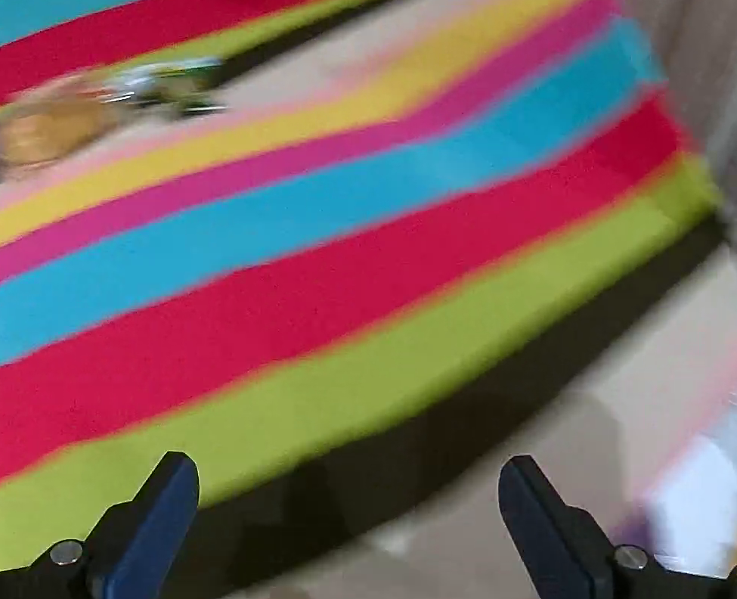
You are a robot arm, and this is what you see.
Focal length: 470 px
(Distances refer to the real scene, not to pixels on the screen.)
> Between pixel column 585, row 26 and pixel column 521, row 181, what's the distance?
16.7 centimeters.
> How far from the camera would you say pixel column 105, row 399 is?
18.2 centimeters.
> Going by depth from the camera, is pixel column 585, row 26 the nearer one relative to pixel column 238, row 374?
Nope.
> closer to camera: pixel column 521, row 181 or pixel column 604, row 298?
Pixel column 604, row 298.
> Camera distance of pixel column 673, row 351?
23.8 centimeters.
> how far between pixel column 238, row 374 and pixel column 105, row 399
6.4 centimeters.
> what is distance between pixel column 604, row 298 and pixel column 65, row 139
39.6 centimeters.
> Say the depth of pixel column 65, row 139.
29.1 centimeters.
